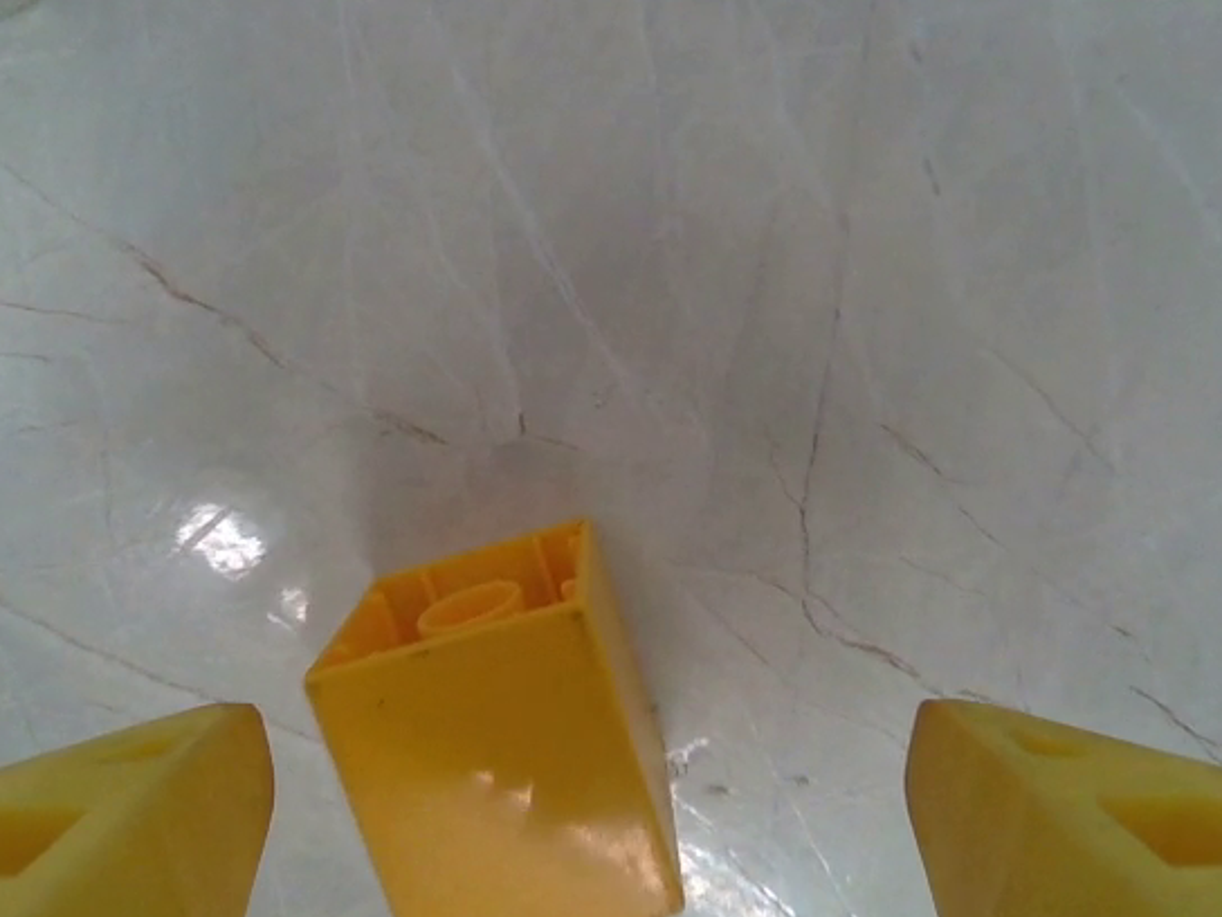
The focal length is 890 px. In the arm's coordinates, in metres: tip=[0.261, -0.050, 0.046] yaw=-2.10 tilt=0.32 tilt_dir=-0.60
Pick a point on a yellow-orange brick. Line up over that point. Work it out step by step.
Yellow-orange brick: pixel (493, 765)
Going straight down, the gripper lands at: (587, 752)
Error right in the image ~ -0.009 m
Error up in the image ~ -0.002 m
Image right, in the arm's axes = (cos(yaw), sin(yaw)) = (cos(-2.10), sin(-2.10)) = (-0.505, -0.863)
Image up, in the arm's axes = (-sin(yaw), cos(yaw)) = (0.863, -0.505)
Move = error right * image right + error up * image up = -0.009 * (-0.505, -0.863) + (-0.002) * (0.863, -0.505) = (0.003, 0.009) m
New position = tip + move = (0.261, -0.050) + (0.003, 0.009) = (0.264, -0.041) m
Distance to move = sqrt(0.003**2 + 0.009**2) = 0.009 m
Lined up before moving (within 0.02 m)? 0.009 < 0.02, so yes
